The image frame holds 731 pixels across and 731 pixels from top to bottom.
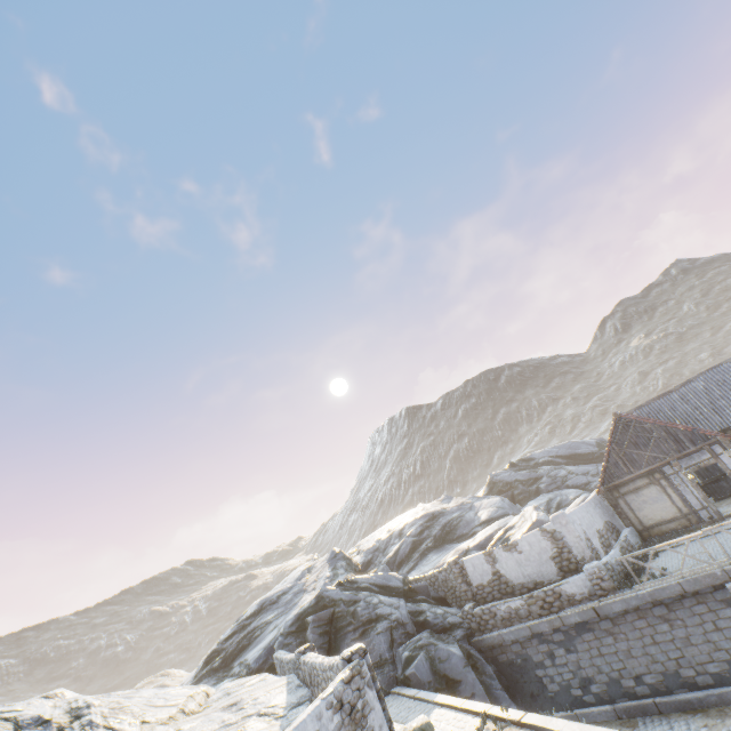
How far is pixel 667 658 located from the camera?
12773mm

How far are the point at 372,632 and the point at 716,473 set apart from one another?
20.0 metres

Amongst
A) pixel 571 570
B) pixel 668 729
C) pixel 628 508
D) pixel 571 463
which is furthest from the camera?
pixel 571 463

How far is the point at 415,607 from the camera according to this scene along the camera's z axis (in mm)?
18688

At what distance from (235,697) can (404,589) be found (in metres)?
9.04

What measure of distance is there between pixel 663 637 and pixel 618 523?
6.72 metres

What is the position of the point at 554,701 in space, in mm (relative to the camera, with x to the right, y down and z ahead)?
(7556, 13445, 14609)

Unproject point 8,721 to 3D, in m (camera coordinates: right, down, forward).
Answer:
(-11.02, 10.98, 11.28)

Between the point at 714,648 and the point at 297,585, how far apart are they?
2221 cm

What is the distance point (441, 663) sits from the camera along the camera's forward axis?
15648 millimetres

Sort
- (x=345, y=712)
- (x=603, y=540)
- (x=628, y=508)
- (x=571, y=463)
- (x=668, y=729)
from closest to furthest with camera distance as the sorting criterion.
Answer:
1. (x=345, y=712)
2. (x=668, y=729)
3. (x=603, y=540)
4. (x=628, y=508)
5. (x=571, y=463)

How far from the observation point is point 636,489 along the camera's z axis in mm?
18641

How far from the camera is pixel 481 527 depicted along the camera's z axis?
2870cm

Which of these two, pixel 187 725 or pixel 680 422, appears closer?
pixel 187 725

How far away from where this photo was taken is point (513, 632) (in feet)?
52.4

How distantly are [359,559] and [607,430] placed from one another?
56248mm

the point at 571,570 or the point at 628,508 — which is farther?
the point at 628,508

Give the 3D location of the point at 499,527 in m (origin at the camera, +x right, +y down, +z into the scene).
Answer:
(9.50, 11.44, 25.88)

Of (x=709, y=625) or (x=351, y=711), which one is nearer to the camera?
(x=351, y=711)

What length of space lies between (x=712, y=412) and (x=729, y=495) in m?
4.51

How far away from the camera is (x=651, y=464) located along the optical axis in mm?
18203

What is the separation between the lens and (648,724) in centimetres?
1233

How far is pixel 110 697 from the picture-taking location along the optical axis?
60.0ft
